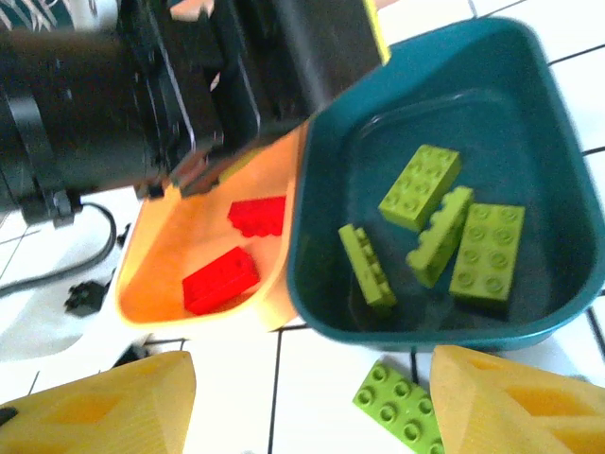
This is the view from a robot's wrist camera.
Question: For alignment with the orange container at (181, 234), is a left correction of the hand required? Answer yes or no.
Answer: yes

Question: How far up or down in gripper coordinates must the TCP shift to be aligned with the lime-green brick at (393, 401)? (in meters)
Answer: Shift 0.115 meters down.

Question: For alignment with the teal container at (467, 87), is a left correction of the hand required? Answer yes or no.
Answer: no

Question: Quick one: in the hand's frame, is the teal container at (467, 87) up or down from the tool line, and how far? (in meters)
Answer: It's 0.041 meters up.

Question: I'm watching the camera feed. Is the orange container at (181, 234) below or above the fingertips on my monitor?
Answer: In the image, the orange container at (181, 234) is above the fingertips.

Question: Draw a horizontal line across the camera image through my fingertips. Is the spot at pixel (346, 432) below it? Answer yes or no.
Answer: Yes.

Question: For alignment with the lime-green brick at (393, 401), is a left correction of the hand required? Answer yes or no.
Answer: no

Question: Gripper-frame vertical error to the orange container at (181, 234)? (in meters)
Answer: Go 0.099 meters down.

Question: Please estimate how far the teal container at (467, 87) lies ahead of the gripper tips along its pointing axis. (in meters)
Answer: Estimated 0.269 meters.

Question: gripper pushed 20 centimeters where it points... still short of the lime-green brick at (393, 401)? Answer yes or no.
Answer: no

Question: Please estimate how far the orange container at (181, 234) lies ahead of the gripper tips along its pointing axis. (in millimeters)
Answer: 269 millimeters in the pointing direction.

